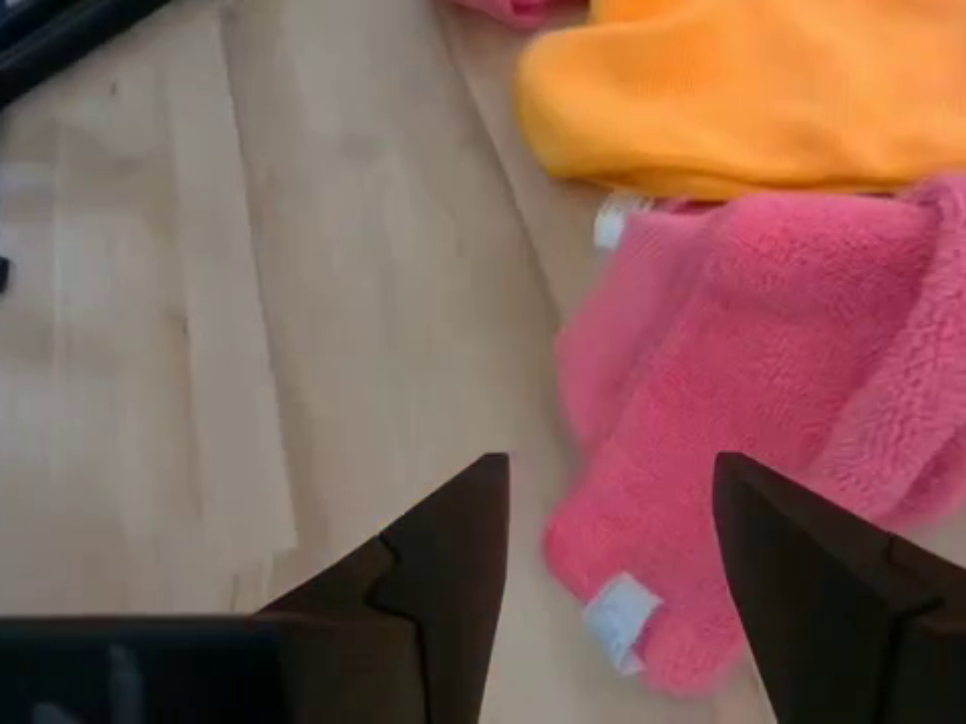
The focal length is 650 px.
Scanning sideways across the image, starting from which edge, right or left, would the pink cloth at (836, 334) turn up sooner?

Right

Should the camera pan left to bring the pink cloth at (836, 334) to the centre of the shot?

No

